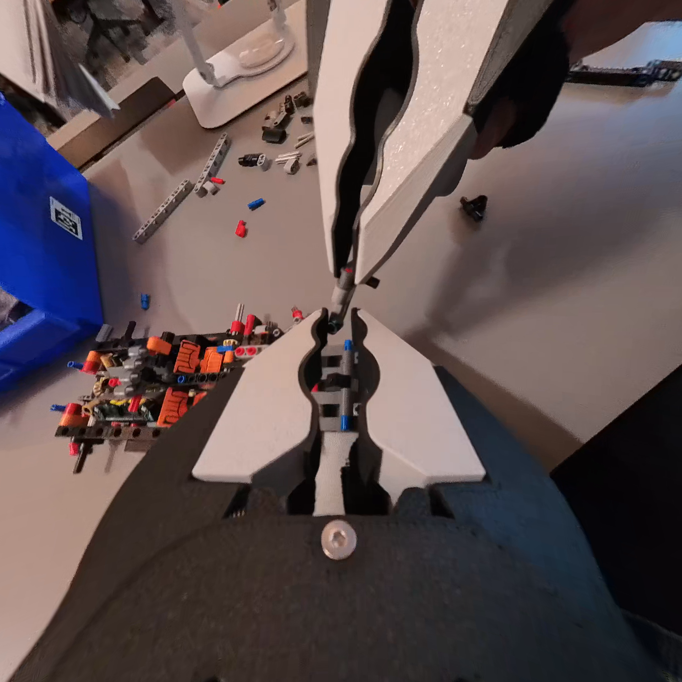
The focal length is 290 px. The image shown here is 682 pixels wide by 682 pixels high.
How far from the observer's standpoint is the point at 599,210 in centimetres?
18.7

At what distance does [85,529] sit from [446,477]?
10.42 inches

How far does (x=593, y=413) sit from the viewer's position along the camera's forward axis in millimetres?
150

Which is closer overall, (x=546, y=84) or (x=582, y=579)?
(x=582, y=579)

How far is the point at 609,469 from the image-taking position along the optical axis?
0.139 m

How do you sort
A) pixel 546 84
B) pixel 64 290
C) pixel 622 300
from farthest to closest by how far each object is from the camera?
pixel 64 290 > pixel 622 300 > pixel 546 84

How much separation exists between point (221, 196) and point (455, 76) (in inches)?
10.78

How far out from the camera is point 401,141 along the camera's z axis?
0.094m

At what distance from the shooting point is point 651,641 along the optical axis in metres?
0.104

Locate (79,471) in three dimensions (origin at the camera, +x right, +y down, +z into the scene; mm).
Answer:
(-183, 91, 200)

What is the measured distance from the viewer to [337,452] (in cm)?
17.5

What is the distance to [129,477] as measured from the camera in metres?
0.063

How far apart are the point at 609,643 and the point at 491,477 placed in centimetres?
2.6

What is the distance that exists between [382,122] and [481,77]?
4.7 cm

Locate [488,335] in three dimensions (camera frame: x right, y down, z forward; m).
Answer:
(0.091, -0.003, 0.177)

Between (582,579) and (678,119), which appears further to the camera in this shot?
(678,119)

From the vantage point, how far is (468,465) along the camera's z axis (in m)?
0.065
